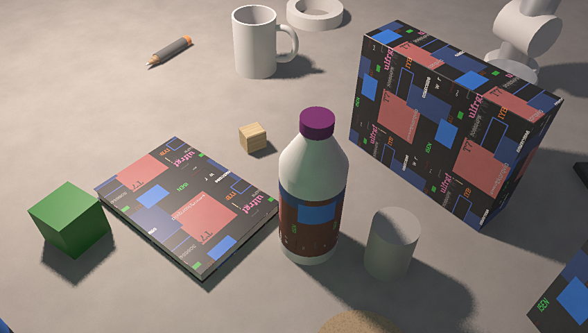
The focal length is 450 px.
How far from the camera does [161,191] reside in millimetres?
520

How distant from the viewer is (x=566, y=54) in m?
0.795

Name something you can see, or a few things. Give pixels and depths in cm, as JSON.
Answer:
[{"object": "book", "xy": [188, 206], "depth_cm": 50.5}, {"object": "bottle", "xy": [311, 189], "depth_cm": 39.0}, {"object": "cube", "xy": [70, 219], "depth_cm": 44.7}, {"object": "block", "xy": [252, 137], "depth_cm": 57.6}]

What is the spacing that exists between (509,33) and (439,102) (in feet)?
0.947

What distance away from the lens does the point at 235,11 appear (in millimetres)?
682

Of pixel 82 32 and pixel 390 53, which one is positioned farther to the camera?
pixel 82 32

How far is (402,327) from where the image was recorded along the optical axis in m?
0.426

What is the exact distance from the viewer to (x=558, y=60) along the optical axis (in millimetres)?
781

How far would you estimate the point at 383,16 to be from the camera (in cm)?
88.2

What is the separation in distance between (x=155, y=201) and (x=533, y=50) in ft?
1.867

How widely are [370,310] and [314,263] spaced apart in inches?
2.92

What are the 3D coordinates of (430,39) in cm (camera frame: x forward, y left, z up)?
(50.1, -15.3, 14.3)

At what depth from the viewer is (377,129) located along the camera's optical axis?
56.1 cm

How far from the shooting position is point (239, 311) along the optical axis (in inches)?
17.09

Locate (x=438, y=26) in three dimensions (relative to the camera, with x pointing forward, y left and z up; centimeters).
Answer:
(85.8, -27.8, 26.8)

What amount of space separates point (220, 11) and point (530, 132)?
65.6 centimetres

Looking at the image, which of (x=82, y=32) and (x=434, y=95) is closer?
(x=434, y=95)
